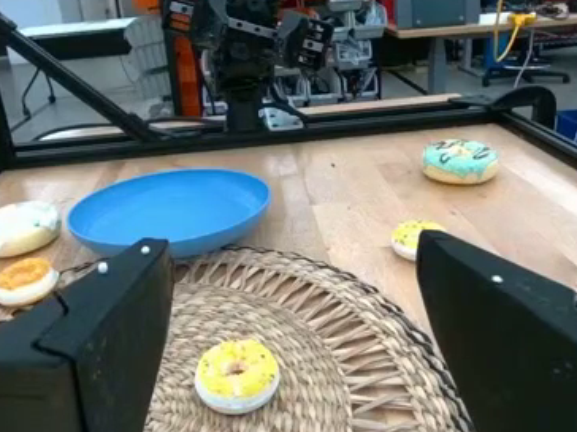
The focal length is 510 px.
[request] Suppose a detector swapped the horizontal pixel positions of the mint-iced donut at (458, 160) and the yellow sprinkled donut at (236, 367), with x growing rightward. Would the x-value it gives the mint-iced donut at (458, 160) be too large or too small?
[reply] too small
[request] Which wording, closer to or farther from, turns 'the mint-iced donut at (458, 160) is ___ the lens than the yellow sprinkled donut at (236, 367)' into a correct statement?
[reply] farther from
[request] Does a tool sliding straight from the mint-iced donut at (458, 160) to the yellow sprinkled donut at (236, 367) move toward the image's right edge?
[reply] no
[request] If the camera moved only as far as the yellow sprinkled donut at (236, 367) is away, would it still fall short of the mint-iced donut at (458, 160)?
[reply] yes
